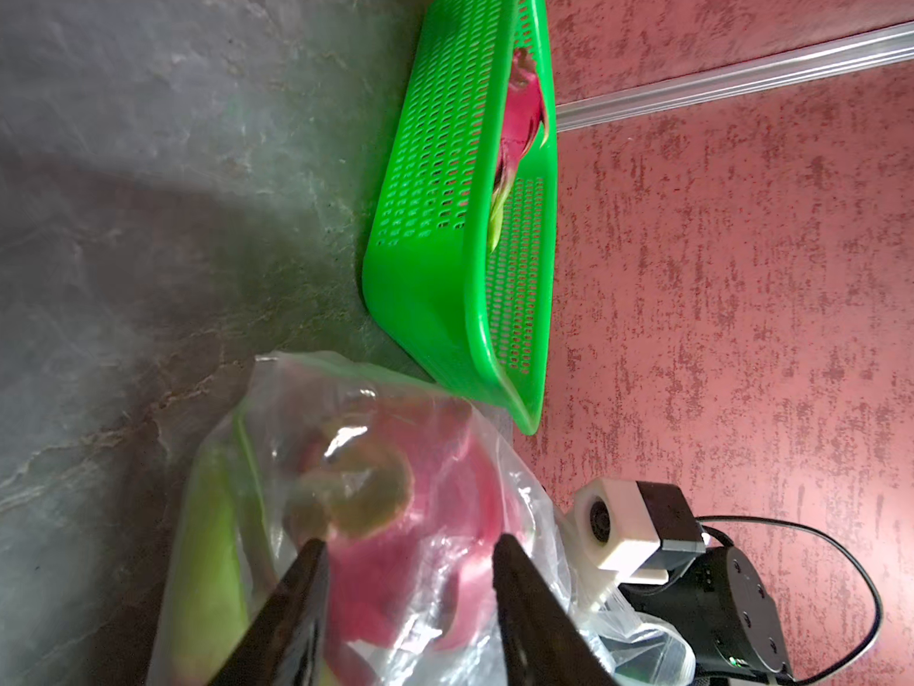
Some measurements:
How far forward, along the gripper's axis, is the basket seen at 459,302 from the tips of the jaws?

About 13.2 cm

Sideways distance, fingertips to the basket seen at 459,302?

2.6 cm to the right

